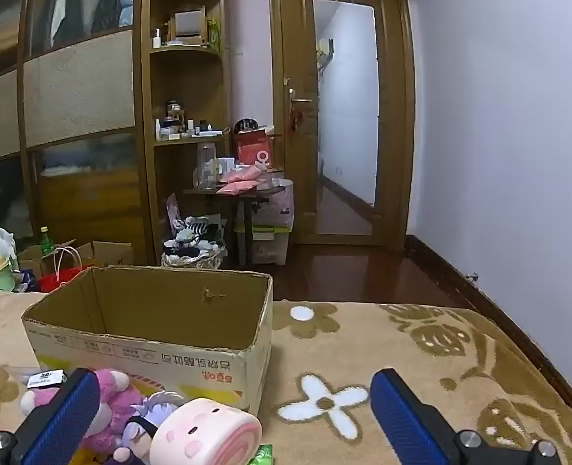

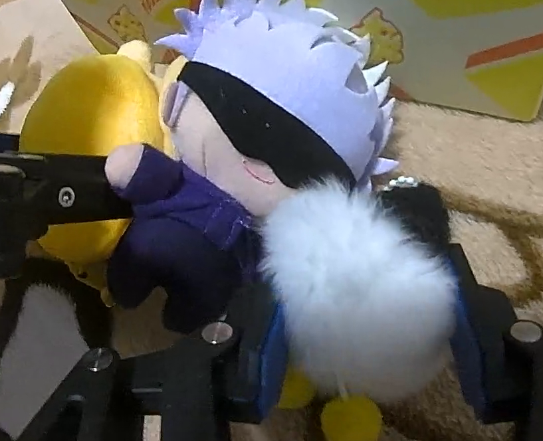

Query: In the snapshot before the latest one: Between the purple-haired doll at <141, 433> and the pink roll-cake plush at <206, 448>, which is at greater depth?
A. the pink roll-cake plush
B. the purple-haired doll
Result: B. the purple-haired doll
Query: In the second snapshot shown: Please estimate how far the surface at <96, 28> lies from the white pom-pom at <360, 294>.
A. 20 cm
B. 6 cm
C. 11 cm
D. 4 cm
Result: A. 20 cm
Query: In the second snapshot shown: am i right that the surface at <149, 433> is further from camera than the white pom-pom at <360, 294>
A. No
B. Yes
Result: B. Yes
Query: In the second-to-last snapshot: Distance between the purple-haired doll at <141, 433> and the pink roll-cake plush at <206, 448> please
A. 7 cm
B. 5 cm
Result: A. 7 cm
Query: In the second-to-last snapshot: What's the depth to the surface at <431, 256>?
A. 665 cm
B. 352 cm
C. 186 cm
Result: C. 186 cm
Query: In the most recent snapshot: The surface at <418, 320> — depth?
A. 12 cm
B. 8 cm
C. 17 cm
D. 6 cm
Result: B. 8 cm
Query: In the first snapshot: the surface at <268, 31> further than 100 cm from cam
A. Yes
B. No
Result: A. Yes
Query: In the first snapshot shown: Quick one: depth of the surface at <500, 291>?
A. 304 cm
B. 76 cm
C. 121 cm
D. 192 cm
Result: C. 121 cm
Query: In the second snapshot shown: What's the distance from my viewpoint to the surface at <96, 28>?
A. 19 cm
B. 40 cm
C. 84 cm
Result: A. 19 cm
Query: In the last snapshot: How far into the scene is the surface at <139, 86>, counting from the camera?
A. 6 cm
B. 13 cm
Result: B. 13 cm
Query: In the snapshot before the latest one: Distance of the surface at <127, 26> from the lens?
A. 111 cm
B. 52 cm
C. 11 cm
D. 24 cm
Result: A. 111 cm
